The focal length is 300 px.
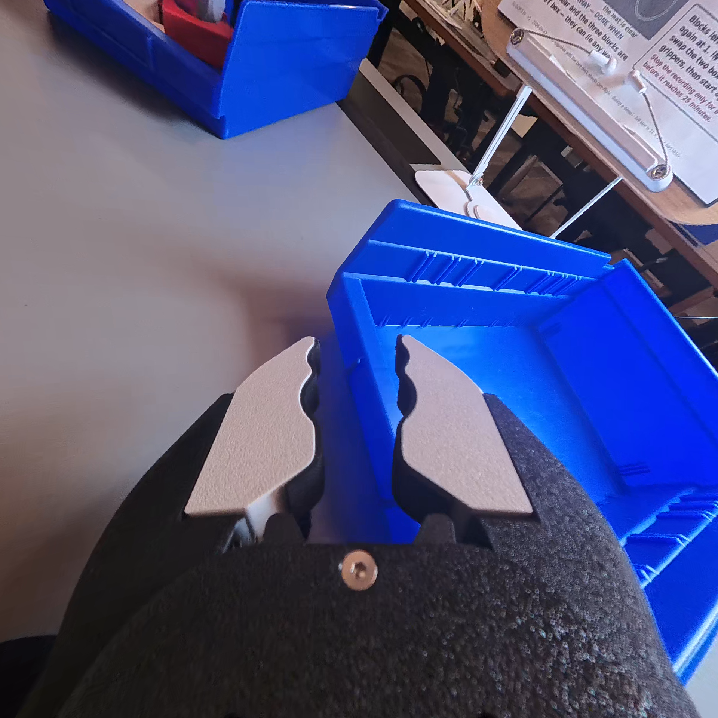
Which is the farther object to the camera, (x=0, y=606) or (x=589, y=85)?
(x=589, y=85)

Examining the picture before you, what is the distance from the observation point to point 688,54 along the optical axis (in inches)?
9.98

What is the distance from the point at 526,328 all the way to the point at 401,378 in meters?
0.309

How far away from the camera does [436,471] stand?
7.0 centimetres

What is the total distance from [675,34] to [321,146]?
32.8 cm

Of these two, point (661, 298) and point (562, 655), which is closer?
point (562, 655)

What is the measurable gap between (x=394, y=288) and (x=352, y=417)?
96 mm

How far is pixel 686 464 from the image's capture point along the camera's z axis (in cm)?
25.8

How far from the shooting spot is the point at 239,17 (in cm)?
21.1

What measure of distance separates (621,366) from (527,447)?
0.307 m

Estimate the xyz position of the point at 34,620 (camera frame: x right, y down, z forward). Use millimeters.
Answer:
(-120, 97, 112)

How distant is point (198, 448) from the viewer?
0.249 feet

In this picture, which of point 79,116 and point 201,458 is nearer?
point 201,458

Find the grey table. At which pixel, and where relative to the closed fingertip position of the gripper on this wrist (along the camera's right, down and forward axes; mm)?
[136,233], offset (-150, -77, 60)

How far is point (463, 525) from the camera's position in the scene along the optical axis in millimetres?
63

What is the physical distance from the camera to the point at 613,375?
0.300m

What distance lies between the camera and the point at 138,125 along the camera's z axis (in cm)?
25.0

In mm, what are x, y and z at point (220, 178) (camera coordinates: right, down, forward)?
(-120, -156, 262)
